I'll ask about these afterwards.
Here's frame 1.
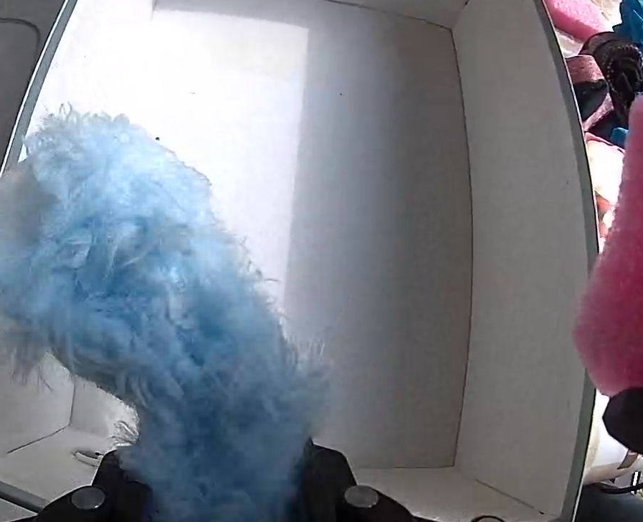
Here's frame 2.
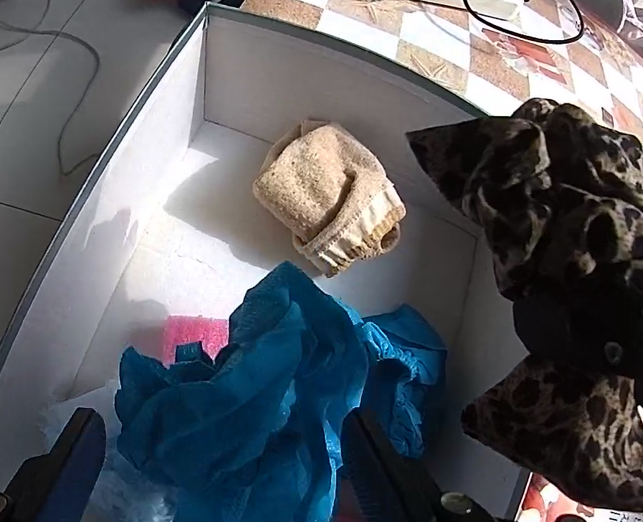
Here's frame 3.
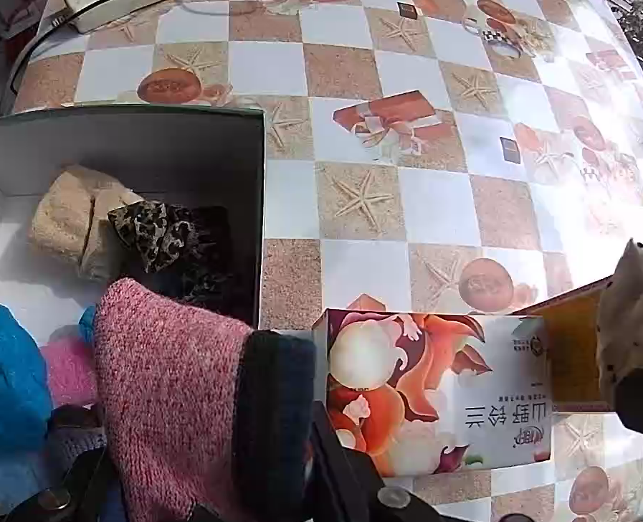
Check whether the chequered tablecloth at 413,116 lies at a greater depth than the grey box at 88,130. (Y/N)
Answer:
Y
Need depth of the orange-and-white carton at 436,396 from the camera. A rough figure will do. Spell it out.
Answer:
Twenty-three centimetres
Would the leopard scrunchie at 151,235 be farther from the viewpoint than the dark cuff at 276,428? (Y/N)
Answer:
Y
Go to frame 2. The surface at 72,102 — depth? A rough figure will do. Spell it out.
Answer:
Eighty-three centimetres
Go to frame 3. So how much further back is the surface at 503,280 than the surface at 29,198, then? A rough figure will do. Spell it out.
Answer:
Five centimetres
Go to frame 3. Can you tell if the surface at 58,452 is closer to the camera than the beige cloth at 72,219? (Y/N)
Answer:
Y
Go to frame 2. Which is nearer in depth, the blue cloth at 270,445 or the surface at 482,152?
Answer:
The surface at 482,152
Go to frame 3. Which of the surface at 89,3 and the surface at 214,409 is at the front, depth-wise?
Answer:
The surface at 214,409
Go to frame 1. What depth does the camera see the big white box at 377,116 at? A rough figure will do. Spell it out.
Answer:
Twenty-four centimetres
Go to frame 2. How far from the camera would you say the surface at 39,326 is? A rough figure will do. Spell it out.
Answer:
Fourteen centimetres
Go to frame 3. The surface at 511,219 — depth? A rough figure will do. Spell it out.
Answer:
Thirty-five centimetres
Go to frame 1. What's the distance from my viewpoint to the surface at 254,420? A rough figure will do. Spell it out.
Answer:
Eight centimetres
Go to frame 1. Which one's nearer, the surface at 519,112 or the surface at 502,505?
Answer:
The surface at 502,505
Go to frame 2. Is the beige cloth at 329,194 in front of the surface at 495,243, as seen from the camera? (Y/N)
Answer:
N
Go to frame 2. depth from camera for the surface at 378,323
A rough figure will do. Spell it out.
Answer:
Twenty-three centimetres
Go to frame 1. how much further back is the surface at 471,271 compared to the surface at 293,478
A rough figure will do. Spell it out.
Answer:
Fifteen centimetres
